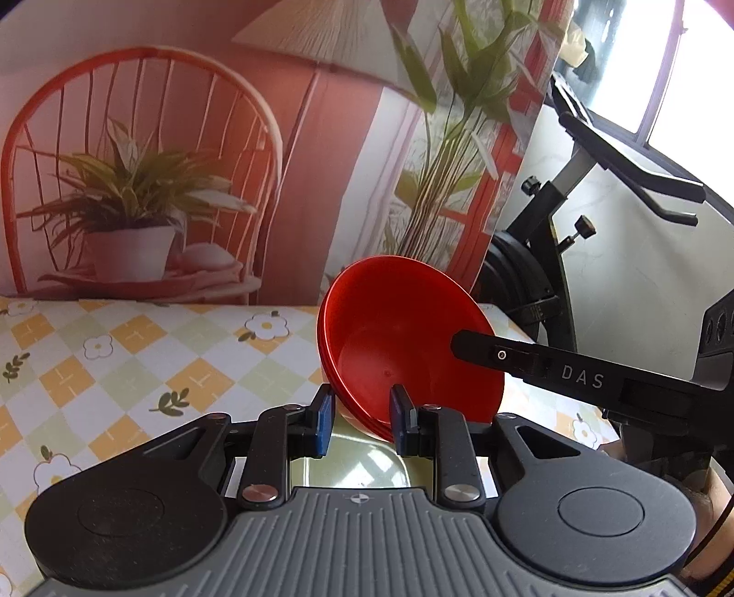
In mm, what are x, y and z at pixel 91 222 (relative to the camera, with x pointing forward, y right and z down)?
(354, -371, -121)

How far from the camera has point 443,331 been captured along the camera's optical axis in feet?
0.70

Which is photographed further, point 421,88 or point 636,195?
point 636,195

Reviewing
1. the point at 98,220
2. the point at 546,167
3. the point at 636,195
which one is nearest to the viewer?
the point at 98,220

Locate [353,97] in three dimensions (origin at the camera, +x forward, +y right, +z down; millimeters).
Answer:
(418, -10, -301)

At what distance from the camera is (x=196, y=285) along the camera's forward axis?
513mm

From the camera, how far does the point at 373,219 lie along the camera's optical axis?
600 mm

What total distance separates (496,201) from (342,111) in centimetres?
42.9

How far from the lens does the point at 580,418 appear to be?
0.47 m

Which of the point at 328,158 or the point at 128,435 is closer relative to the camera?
the point at 128,435

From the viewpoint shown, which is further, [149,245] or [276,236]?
[276,236]

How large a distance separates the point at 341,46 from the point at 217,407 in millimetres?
464

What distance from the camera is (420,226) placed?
0.66m

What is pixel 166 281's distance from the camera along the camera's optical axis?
0.48m

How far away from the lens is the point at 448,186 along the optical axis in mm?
619

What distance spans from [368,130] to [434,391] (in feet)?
1.37

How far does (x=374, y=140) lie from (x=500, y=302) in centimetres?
56.8

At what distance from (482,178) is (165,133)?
583 mm

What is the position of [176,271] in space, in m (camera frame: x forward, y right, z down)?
(0.479, -0.287, -0.061)

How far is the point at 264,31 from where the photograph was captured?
29.4 cm

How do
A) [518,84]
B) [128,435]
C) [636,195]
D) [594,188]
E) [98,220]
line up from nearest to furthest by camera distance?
1. [128,435]
2. [98,220]
3. [518,84]
4. [636,195]
5. [594,188]

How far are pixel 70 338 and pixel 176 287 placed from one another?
20.6 centimetres

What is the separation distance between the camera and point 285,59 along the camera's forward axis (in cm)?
33.4
